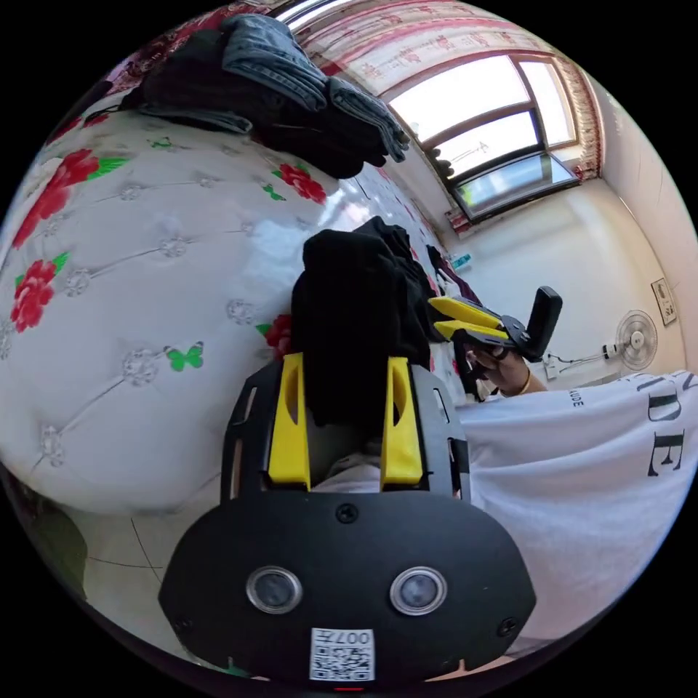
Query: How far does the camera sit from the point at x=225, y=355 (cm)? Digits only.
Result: 22.3
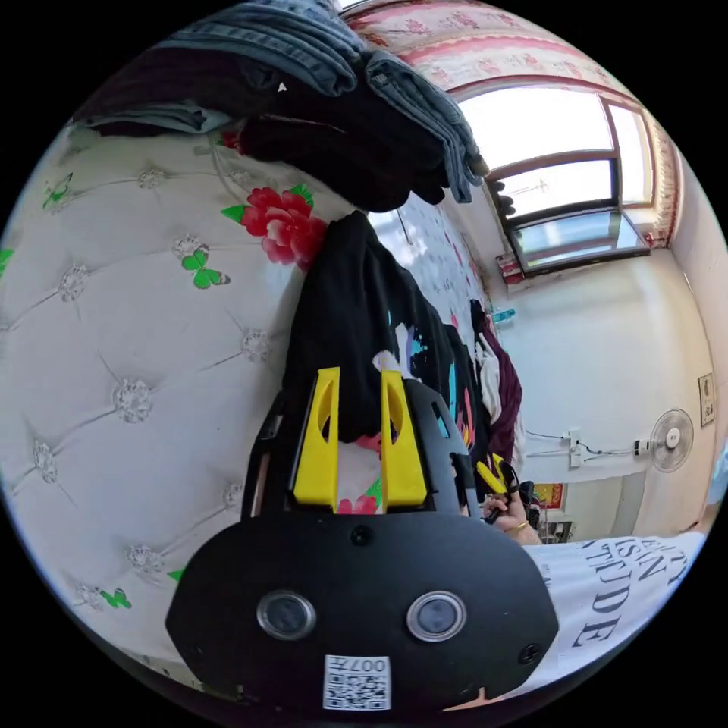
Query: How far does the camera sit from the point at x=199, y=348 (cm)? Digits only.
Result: 17.8
